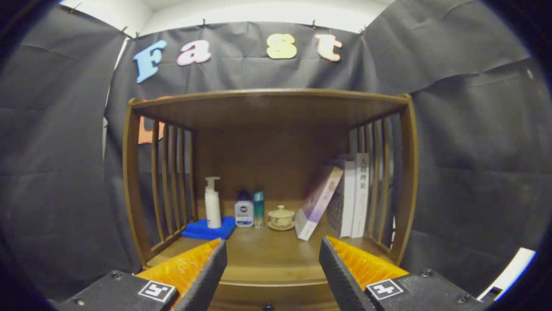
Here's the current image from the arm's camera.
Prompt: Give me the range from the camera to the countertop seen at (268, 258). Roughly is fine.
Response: 395mm

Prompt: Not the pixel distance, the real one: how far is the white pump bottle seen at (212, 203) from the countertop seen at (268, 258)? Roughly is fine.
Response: 263mm

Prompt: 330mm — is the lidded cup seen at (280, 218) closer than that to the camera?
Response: no

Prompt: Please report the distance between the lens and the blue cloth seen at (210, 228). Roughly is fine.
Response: 521mm

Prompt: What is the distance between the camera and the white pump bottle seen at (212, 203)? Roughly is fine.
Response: 559mm

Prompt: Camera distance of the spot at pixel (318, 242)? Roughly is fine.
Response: 477mm

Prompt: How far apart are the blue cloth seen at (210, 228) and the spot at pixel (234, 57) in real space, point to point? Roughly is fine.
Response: 1059mm

